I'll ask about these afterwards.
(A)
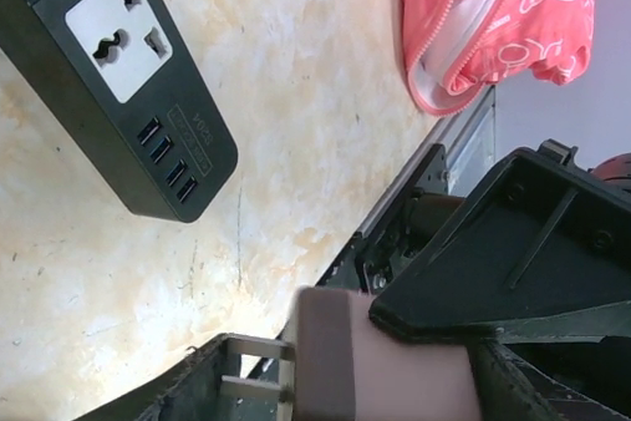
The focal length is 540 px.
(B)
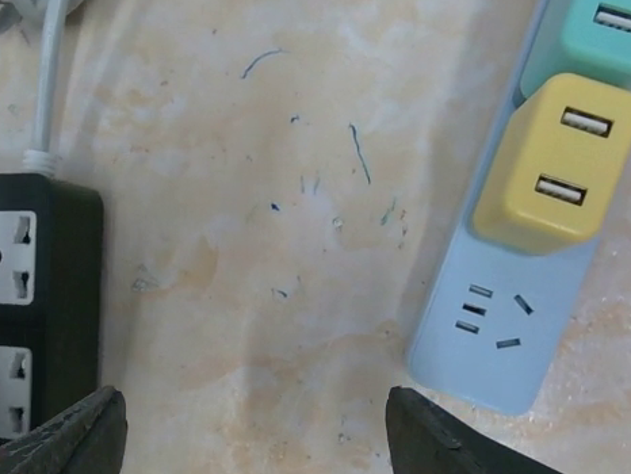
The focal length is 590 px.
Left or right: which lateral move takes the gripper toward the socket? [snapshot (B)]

Right.

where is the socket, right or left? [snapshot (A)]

Left.

